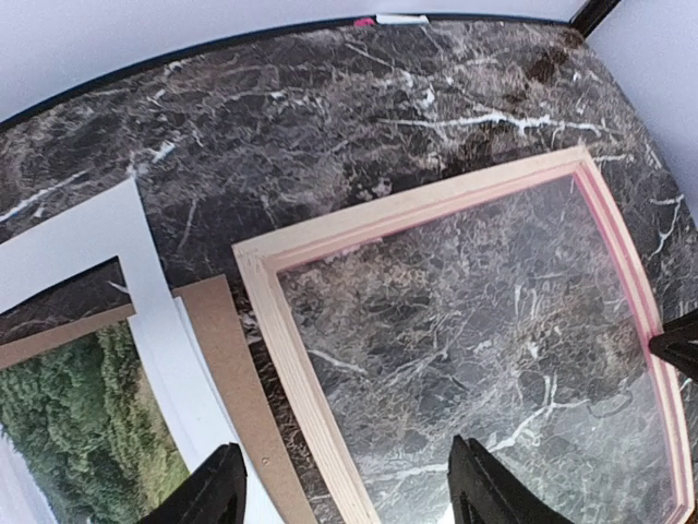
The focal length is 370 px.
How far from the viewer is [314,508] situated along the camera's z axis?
0.193m

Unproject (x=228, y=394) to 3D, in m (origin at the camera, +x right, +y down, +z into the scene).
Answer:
(-0.064, 0.075, 0.200)

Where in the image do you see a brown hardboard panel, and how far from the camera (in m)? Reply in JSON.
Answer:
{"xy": [226, 361], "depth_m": 0.206}

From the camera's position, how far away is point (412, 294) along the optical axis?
24.3 cm

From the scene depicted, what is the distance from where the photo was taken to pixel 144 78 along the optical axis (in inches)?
9.84

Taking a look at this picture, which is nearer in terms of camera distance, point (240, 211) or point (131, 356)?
point (131, 356)

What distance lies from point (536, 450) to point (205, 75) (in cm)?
38.5

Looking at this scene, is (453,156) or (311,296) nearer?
(311,296)

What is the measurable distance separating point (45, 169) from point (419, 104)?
0.304m

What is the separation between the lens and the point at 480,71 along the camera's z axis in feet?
1.055

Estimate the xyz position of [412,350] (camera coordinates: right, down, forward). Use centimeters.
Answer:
(4.7, 5.6, 23.2)

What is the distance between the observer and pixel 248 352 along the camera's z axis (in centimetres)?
21.0

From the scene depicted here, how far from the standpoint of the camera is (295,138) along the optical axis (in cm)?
25.8

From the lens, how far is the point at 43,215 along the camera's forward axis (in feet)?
0.675

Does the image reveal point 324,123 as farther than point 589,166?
No

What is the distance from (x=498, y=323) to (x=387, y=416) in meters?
0.104

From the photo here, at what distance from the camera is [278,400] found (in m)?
0.209

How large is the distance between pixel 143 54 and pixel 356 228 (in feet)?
0.784
